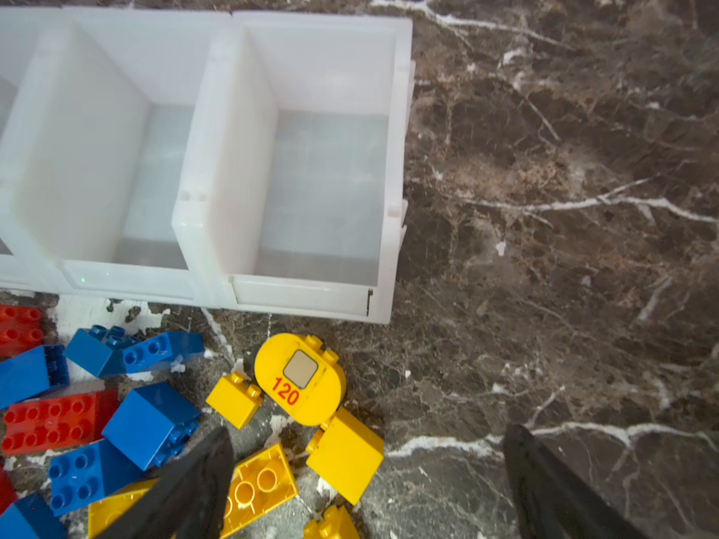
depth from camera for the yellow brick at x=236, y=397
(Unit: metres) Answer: 0.217 metres, roughly.
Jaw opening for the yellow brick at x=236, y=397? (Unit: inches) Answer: Just about 1.3 inches.
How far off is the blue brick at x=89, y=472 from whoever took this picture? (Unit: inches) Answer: 7.4 inches.
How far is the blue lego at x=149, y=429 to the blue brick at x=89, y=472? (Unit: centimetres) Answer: My estimate is 3.7 centimetres.
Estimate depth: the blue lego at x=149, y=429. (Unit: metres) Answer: The depth is 0.198 metres.
